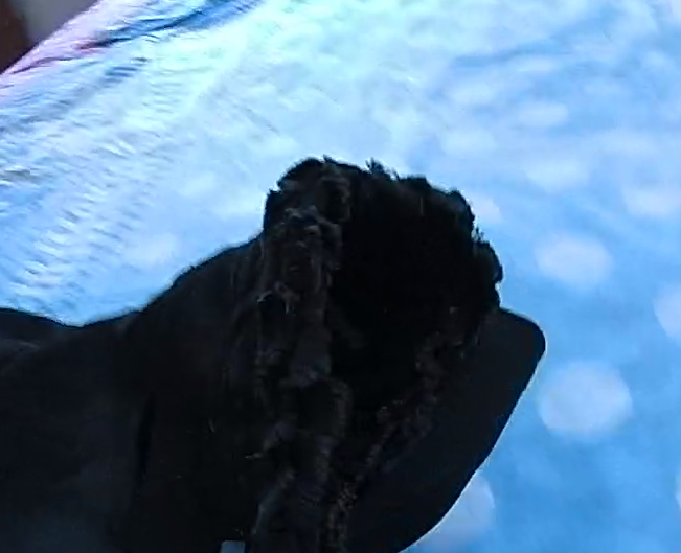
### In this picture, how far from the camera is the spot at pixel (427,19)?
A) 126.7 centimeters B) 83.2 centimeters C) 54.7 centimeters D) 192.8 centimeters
C) 54.7 centimeters

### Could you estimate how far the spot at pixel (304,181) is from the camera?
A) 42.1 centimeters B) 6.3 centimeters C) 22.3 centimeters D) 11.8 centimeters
D) 11.8 centimeters

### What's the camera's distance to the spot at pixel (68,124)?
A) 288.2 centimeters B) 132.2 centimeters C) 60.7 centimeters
C) 60.7 centimeters

